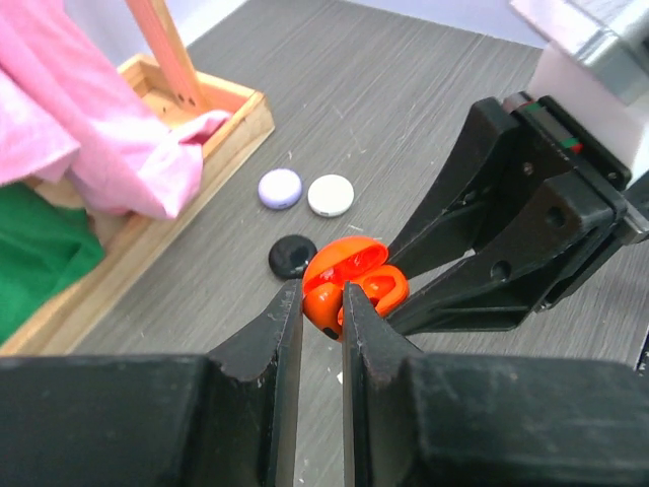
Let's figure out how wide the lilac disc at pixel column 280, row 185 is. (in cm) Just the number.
4.8
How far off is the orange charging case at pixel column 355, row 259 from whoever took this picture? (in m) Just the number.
0.192
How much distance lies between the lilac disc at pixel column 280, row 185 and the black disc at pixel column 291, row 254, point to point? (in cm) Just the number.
9.0
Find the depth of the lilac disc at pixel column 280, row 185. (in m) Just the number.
0.434
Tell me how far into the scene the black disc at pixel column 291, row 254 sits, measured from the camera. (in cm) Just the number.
38.5
